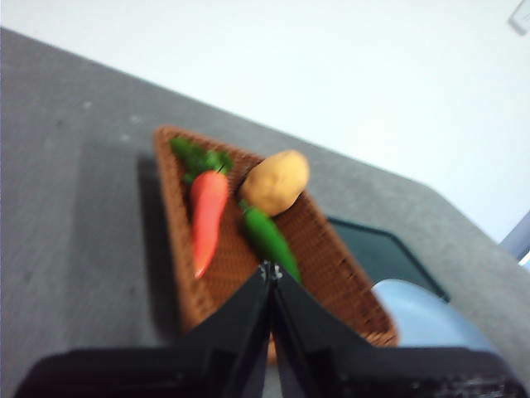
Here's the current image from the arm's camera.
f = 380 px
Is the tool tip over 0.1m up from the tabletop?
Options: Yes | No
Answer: Yes
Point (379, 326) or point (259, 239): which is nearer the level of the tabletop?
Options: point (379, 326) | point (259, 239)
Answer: point (259, 239)
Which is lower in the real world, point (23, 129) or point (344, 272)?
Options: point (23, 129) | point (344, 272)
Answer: point (23, 129)
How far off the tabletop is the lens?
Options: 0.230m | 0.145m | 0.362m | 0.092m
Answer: 0.230m
